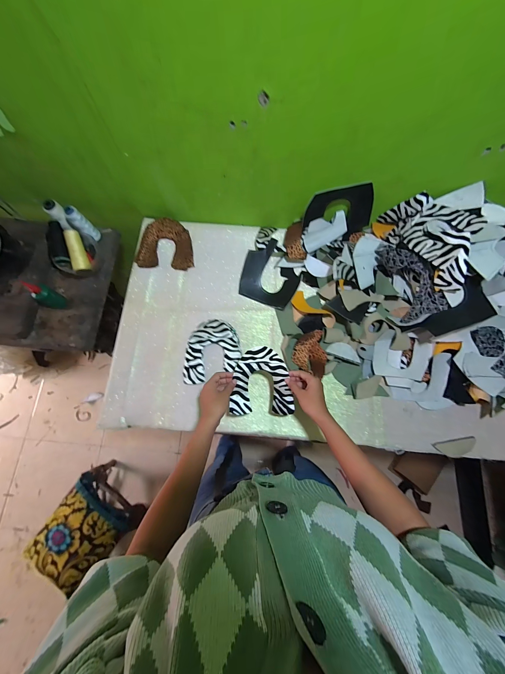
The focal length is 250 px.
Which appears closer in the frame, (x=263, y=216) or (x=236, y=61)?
(x=236, y=61)

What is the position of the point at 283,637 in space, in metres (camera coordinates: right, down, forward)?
(0.020, 0.189, 0.159)

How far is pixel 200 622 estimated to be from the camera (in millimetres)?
167

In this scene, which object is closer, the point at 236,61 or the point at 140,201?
the point at 236,61

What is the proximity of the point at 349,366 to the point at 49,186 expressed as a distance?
946 mm

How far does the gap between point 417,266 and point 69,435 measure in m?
1.660

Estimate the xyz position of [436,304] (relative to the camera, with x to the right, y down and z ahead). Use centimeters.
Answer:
(43.9, -7.7, 60.6)

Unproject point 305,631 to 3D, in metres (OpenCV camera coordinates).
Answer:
(0.033, 0.182, 0.157)

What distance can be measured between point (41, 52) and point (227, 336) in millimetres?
602

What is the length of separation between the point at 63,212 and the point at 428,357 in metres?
1.038

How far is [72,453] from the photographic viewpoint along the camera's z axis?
128.2cm

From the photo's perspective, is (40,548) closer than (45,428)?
Yes

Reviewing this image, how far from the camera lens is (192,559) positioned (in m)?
0.210

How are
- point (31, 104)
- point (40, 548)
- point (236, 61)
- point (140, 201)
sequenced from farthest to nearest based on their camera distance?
point (40, 548) > point (140, 201) > point (31, 104) > point (236, 61)

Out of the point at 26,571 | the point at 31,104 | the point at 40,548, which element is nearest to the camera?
the point at 31,104

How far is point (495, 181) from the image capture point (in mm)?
572

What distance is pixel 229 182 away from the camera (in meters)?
0.648

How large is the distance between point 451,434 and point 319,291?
1.591 ft

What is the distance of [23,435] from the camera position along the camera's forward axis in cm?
130.9

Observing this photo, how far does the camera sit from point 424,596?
7.47 inches

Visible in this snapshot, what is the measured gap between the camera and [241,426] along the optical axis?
63.0 centimetres

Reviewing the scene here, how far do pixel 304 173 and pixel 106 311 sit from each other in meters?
0.915

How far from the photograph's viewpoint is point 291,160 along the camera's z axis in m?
0.556
